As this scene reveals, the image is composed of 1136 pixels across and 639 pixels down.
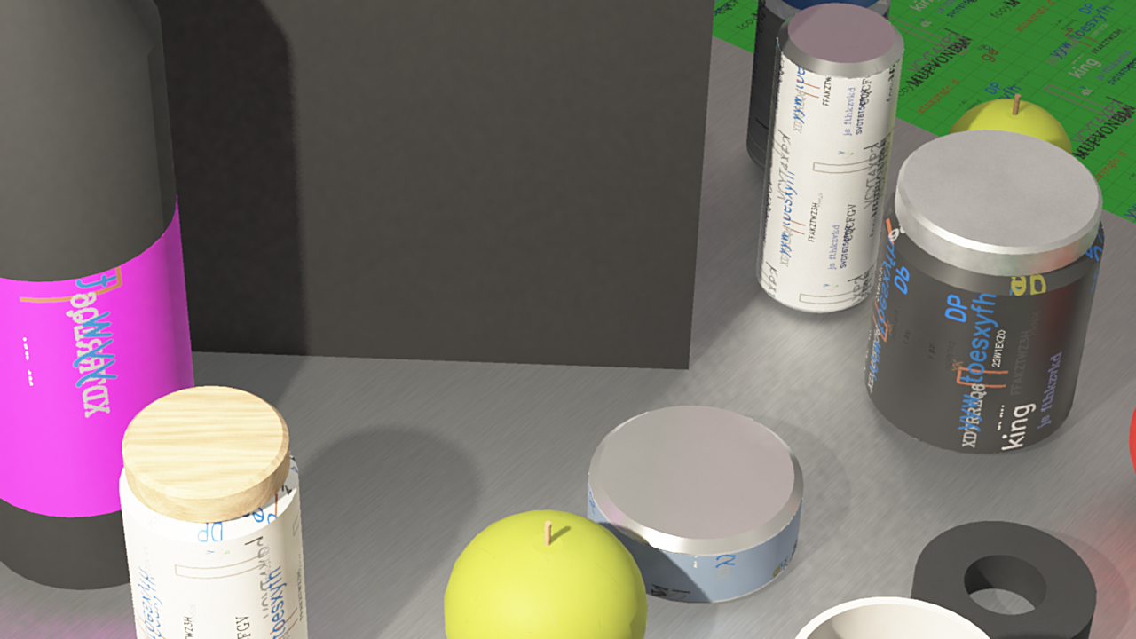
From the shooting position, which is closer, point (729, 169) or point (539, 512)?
point (539, 512)

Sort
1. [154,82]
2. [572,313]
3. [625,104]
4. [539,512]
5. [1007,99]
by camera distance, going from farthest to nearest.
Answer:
[1007,99], [572,313], [625,104], [539,512], [154,82]

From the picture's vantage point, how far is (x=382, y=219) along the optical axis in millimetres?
1078

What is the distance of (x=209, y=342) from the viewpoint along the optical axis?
112.3 cm

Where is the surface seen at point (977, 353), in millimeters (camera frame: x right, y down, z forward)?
(165, 14, 1046)

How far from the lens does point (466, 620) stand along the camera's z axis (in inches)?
37.08

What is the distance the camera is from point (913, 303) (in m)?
1.049

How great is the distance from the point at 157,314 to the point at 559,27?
19.4cm

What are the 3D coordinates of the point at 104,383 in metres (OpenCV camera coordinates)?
(-0.170, 0.024, 0.953)

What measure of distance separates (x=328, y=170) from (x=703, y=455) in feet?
0.630

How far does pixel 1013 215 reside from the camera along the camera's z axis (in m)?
1.033

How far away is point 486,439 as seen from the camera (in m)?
1.089

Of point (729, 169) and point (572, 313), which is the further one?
point (729, 169)

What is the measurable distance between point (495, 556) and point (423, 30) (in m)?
0.214

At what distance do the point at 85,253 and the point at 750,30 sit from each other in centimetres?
171.2

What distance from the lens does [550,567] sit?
0.936 metres

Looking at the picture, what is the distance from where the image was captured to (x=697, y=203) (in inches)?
42.03
